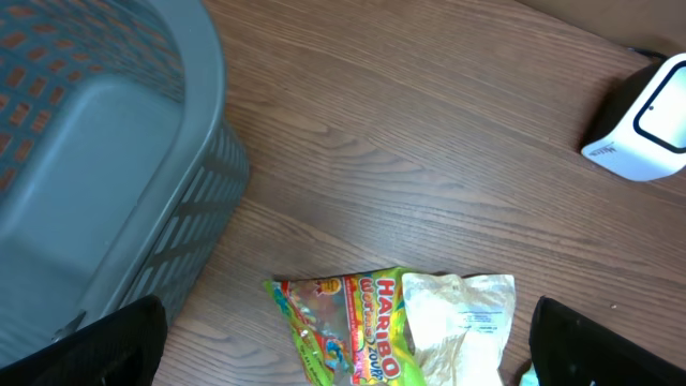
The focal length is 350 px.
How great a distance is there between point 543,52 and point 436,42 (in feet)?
0.47

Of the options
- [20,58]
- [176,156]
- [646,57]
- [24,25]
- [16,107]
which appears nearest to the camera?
[176,156]

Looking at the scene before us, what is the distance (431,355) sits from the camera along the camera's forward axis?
1.334 feet

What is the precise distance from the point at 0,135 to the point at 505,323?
1.923ft

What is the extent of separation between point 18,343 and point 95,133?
10.13 inches

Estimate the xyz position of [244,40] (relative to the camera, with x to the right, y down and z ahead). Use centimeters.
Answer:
(-12.9, -19.9, 44.6)

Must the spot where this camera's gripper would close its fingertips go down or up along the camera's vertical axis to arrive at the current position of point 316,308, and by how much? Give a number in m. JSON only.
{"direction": "down", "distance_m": 0.097}

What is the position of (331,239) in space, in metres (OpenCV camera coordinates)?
(-0.017, 0.055, 0.433)

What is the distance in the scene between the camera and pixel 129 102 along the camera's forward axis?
1.413 feet

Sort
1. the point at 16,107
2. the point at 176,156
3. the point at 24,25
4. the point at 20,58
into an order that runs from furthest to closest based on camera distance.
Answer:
the point at 16,107 > the point at 20,58 > the point at 24,25 > the point at 176,156

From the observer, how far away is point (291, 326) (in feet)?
1.32

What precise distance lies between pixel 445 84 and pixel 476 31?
83mm

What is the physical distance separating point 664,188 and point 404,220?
13.42 inches

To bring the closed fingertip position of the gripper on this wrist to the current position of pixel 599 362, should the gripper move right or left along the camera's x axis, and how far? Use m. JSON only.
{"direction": "right", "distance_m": 0.050}

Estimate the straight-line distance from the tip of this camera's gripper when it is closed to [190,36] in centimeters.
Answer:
15.6

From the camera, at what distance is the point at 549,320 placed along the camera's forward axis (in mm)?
81

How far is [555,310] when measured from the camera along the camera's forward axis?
3.18 inches

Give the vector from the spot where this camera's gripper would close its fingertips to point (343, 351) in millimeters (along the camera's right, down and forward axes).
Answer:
(-1, 143, 297)

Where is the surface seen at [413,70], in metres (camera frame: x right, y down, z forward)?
(0.088, -0.161, 0.448)

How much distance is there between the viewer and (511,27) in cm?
45.4

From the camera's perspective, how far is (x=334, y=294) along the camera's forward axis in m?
0.40

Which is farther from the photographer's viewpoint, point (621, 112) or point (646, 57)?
point (646, 57)

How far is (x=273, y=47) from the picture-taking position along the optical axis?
44.6 centimetres

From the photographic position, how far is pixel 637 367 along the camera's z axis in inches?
2.40

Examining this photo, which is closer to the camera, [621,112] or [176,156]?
[176,156]

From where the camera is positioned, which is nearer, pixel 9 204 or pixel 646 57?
pixel 9 204

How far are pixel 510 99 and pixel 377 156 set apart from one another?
0.620ft
